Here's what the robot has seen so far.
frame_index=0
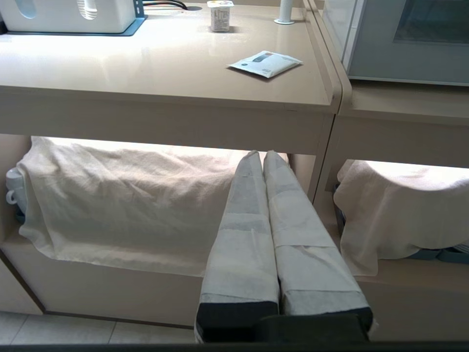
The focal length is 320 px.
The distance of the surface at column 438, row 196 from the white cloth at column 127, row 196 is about 79.1 cm.
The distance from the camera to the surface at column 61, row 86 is 54.6 cm.
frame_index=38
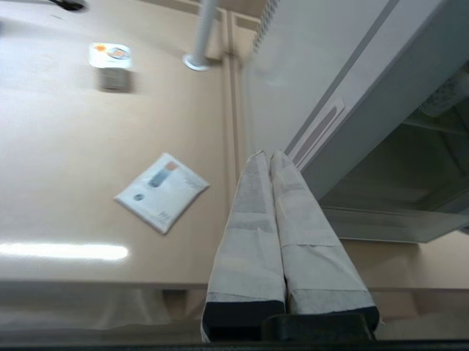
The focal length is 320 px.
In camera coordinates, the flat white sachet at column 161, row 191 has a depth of 54.7 cm.
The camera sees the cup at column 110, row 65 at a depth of 60.0 cm.
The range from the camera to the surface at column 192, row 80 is 73.0 cm.
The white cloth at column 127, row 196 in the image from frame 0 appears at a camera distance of 85.5 cm.
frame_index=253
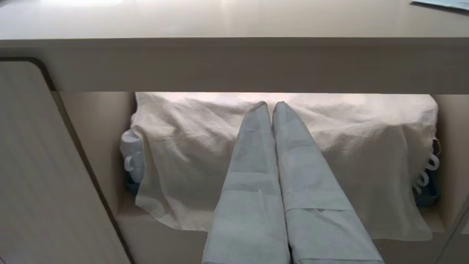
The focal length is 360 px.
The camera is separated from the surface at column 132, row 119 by 94.1 cm.
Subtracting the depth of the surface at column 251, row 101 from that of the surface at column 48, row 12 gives -20.8 cm.
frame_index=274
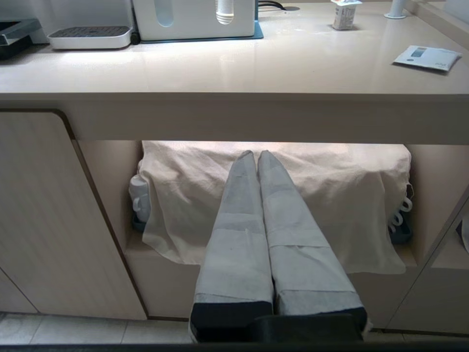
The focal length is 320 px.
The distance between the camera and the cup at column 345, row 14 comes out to 80.1 cm.
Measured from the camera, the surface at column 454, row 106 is 54.6 cm away.
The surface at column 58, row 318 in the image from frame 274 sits 117.5 cm from the camera.
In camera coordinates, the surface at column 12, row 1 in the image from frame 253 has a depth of 74.2 cm.
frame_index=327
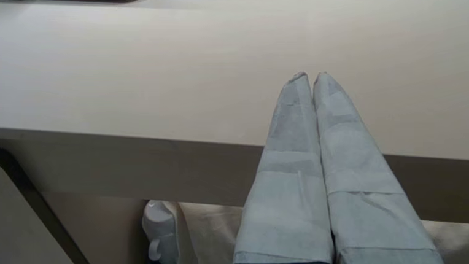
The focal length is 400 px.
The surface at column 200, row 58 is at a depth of 41.8 cm.
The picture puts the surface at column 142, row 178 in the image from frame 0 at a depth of 85.9 cm.
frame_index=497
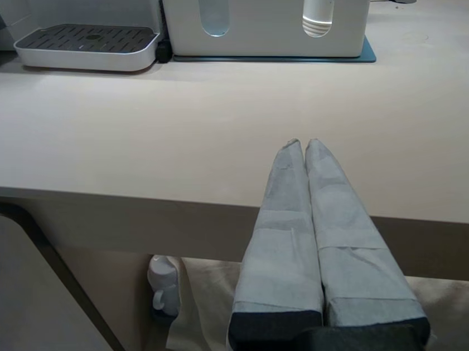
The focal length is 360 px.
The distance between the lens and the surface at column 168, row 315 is 72.6 cm.
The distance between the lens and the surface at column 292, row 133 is 39.8 cm.
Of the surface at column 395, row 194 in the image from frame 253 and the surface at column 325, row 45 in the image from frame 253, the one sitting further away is the surface at column 395, row 194 in the image from frame 253.
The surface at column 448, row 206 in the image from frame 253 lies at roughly 82.7 cm from the camera.
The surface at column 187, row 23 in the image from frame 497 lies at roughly 51.1 cm from the camera.
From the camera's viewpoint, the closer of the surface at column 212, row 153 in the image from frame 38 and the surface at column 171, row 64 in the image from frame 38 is the surface at column 212, row 153 in the image from frame 38.
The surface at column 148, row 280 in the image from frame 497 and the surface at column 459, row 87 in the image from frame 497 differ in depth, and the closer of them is the surface at column 459, row 87 in the image from frame 497.
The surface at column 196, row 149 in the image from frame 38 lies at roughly 62.4 cm from the camera.
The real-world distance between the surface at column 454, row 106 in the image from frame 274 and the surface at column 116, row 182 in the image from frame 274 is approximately 75.6 cm.
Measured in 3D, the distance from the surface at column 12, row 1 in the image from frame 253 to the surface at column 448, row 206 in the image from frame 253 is 106.7 cm.
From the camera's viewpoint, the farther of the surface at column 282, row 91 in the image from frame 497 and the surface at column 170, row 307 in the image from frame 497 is the surface at column 170, row 307 in the image from frame 497.
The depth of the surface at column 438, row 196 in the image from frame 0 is 76.3 cm.
